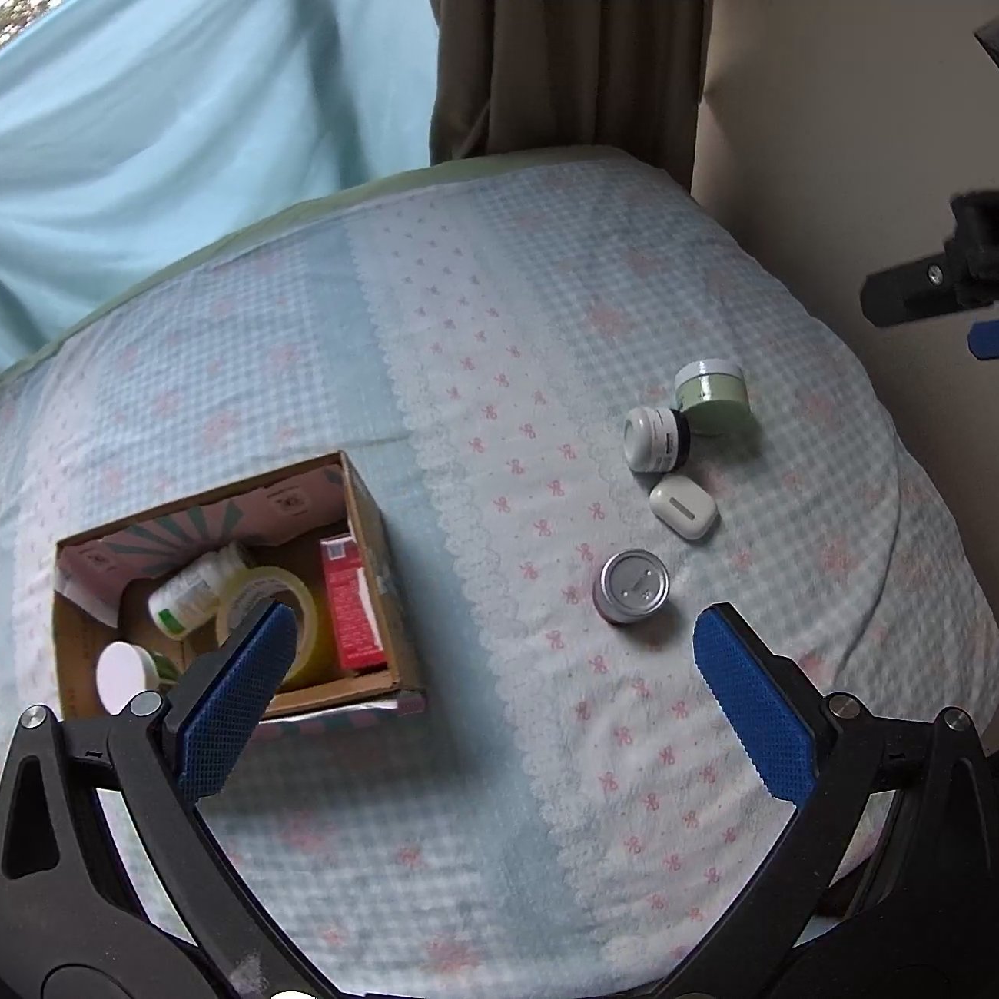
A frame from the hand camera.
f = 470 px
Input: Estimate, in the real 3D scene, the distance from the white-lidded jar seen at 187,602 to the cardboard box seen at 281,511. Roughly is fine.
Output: about 12 cm
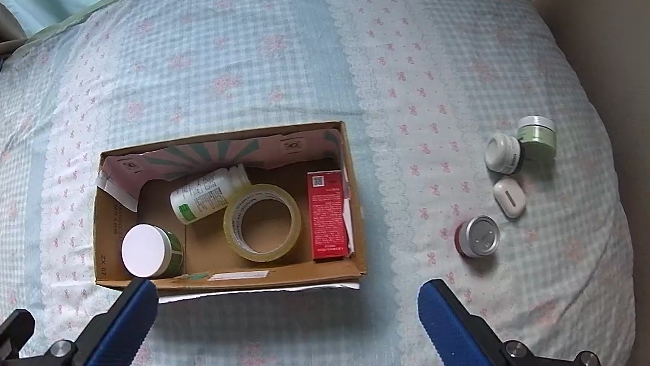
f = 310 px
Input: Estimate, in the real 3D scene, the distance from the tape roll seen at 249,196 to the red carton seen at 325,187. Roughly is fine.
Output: about 10 cm
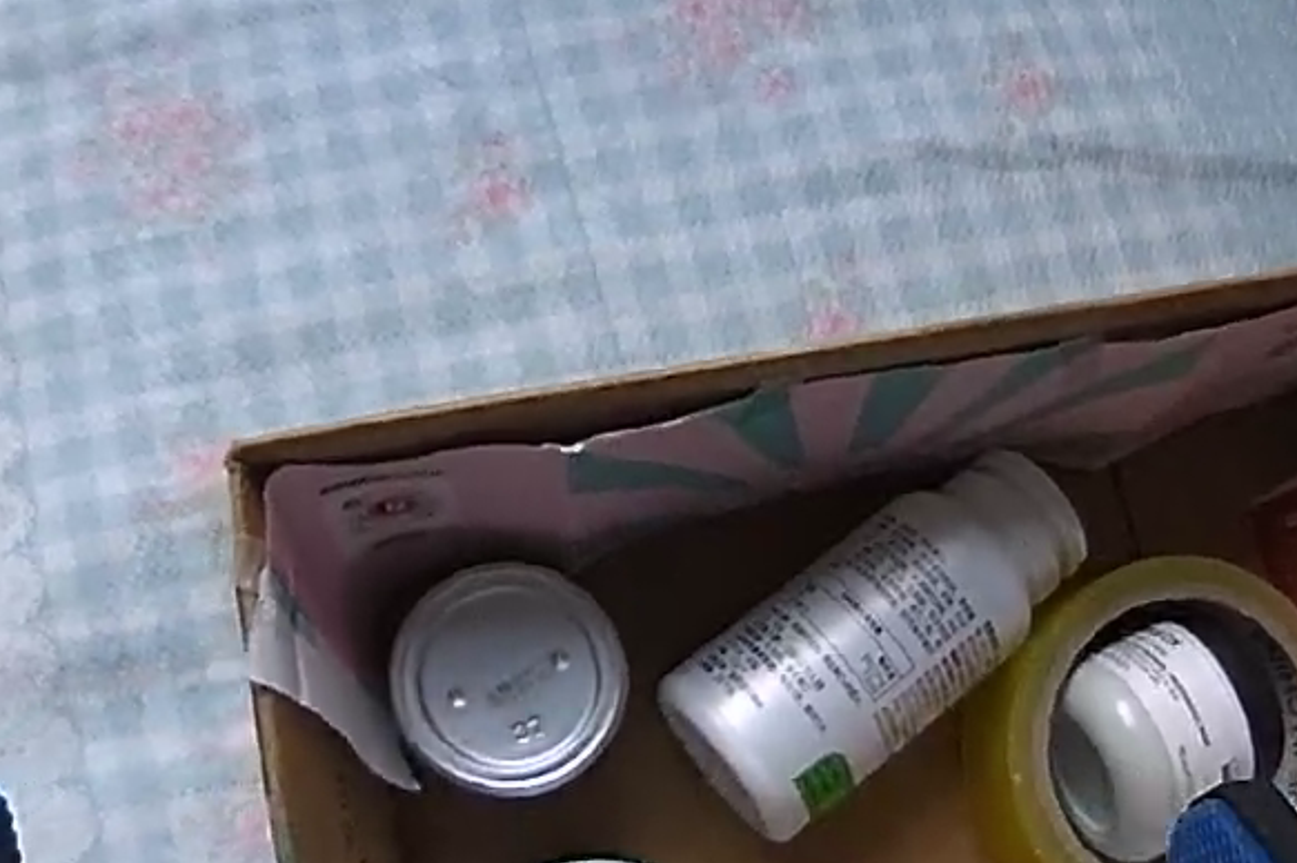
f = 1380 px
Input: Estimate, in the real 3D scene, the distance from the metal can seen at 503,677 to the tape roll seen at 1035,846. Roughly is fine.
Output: about 13 cm
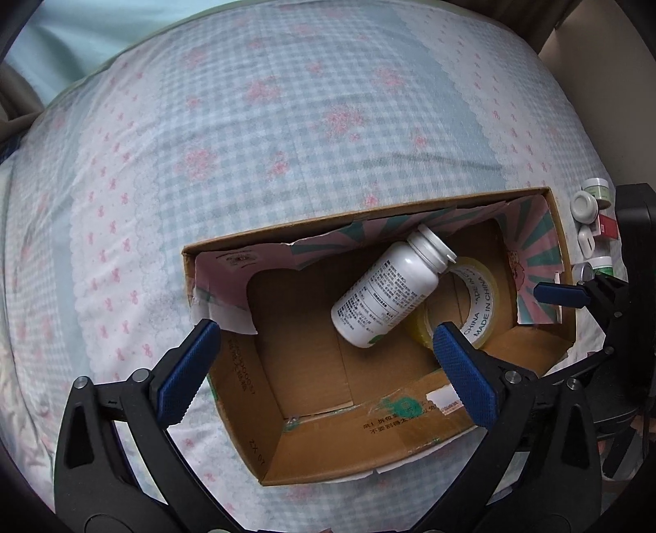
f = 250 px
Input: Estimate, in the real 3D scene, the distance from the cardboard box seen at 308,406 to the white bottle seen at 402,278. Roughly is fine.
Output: about 16 cm
